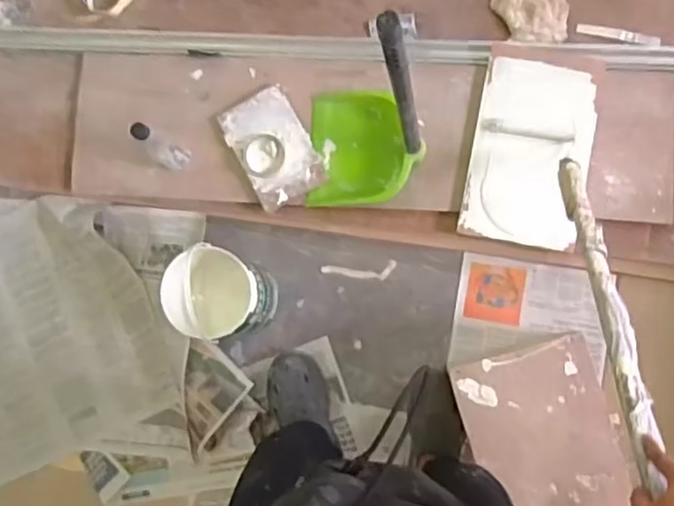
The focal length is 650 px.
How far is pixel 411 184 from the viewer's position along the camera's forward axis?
136.5 cm

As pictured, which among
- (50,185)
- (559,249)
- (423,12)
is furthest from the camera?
(50,185)

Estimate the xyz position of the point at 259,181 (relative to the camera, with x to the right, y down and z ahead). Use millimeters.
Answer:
(-158, -148, 1375)

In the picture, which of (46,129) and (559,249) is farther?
(46,129)

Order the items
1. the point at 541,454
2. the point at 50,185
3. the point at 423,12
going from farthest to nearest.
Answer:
the point at 50,185 > the point at 423,12 > the point at 541,454

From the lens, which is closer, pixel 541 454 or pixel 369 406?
pixel 541 454

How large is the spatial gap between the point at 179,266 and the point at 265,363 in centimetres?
31.6

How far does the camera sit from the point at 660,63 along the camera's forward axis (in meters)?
1.282

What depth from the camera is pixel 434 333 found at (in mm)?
1362

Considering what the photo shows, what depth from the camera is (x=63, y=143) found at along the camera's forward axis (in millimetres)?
1519

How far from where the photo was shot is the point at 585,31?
1324 millimetres

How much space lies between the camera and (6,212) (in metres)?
1.578

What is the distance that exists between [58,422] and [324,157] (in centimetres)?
85.0

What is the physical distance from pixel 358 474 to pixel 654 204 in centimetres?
95.1

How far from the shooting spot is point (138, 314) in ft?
4.808

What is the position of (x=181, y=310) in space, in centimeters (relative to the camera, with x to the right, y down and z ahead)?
(-28.7, 10.8, 123.8)

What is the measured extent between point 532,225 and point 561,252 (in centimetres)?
7.9

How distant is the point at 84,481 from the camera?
1508 mm

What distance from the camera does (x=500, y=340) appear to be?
1.342 metres

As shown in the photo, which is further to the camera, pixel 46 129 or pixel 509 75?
pixel 46 129

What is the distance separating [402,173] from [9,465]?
1093 millimetres

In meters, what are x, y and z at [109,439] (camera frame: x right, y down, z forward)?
(-0.498, 0.414, 1.472)

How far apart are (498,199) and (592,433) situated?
19.00 inches
